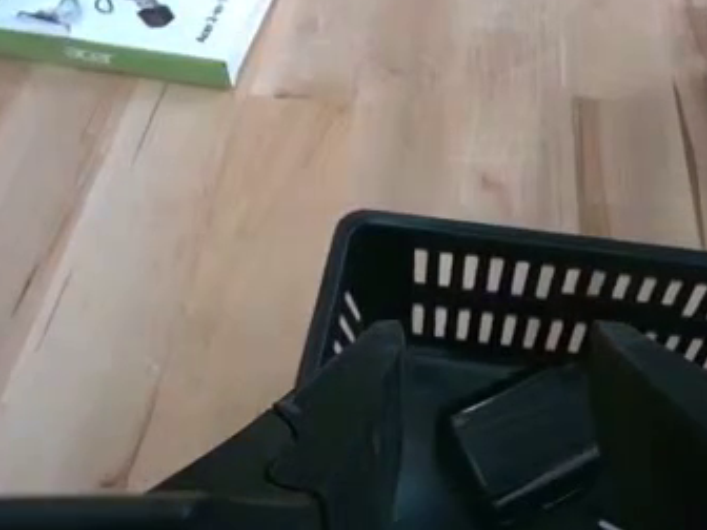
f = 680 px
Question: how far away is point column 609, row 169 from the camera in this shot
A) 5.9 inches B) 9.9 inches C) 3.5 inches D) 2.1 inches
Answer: B)

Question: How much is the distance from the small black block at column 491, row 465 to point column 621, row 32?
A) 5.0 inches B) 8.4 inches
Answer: B)

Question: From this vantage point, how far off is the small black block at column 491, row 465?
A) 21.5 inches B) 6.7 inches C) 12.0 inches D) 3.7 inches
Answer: B)

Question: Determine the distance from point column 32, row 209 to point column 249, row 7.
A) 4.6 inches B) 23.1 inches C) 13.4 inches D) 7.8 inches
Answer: A)

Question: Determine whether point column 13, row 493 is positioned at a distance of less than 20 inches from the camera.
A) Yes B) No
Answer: A)

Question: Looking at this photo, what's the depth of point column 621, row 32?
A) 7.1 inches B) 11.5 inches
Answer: B)

